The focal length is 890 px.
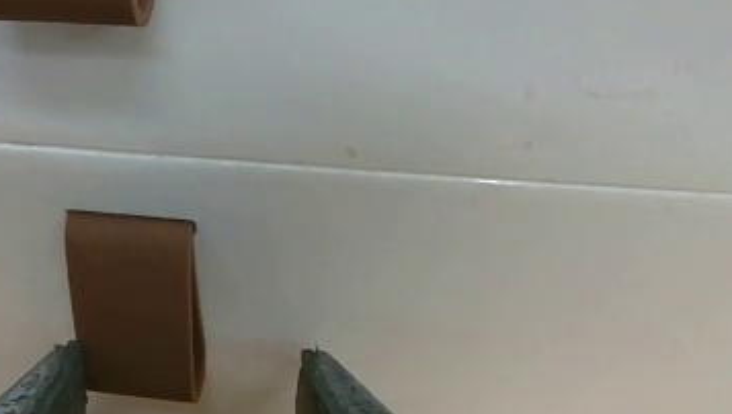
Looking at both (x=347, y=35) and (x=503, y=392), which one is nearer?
(x=347, y=35)

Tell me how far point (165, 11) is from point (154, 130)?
0.019 m

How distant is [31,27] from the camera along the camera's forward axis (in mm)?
107

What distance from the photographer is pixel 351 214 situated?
12.8cm

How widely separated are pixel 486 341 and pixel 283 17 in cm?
6.7

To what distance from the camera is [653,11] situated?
0.104 meters

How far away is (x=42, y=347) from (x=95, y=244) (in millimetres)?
39

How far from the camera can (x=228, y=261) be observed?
0.136 meters

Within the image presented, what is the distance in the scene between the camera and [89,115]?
0.383 feet

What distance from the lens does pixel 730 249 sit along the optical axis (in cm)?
13.1

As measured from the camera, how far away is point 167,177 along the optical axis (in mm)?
124

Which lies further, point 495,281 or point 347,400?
point 495,281

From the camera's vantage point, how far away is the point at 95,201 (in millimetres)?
128

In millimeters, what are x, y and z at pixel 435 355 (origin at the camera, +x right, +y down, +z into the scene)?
(11, 25, 151)

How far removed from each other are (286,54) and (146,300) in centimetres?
4.9

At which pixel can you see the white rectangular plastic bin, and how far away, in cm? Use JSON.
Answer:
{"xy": [587, 320], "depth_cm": 14.3}

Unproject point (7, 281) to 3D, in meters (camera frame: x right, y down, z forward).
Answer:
(-0.061, 0.013, 0.143)

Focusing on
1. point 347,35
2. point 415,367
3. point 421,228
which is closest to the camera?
point 347,35
